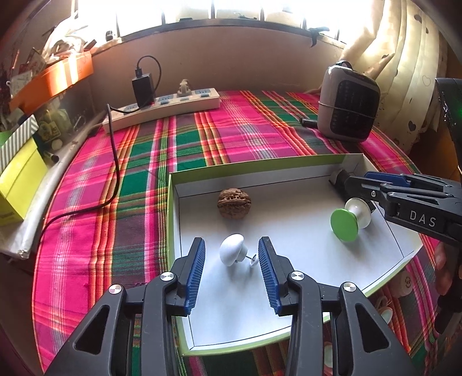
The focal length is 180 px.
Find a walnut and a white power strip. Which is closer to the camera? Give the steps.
Walnut: at (234, 202), depth: about 14.9 cm
White power strip: at (202, 99), depth: about 30.8 cm
Depths: 14.9 < 30.8
Closer to the camera: walnut
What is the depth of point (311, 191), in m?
0.185
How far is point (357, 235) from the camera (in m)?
0.149
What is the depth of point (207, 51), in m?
0.366
